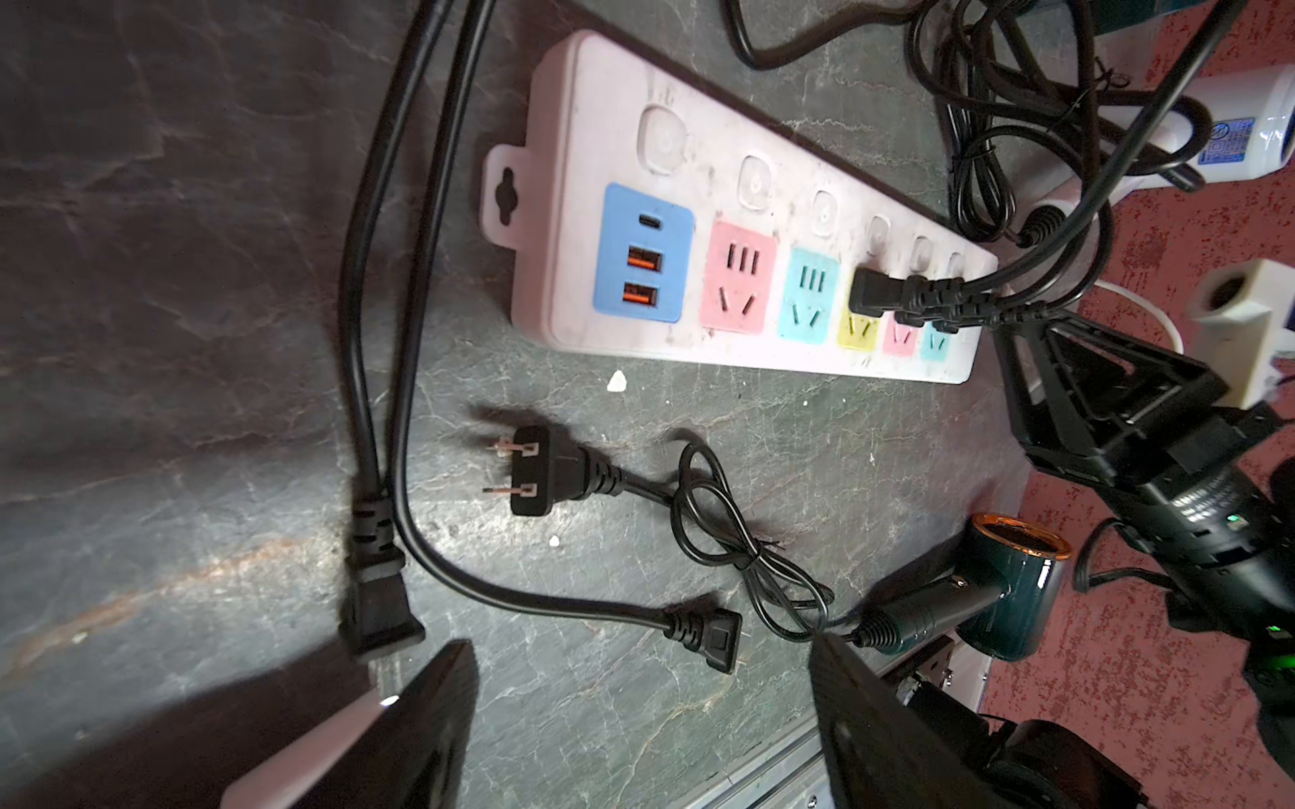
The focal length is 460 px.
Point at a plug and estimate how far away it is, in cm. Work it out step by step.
Pixel: (560, 470)
Edge pixels: (537, 425), (558, 501)
Size in the image = √((558 - 537)² + (501 - 425)²) = 79 px
Physical size ≈ 2.5 cm
Distance = focal length · physical size / size in the image = 460 · 2.5 / 79 = 14.6 cm
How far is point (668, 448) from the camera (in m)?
0.203
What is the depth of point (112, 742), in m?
0.115
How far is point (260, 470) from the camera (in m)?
0.120
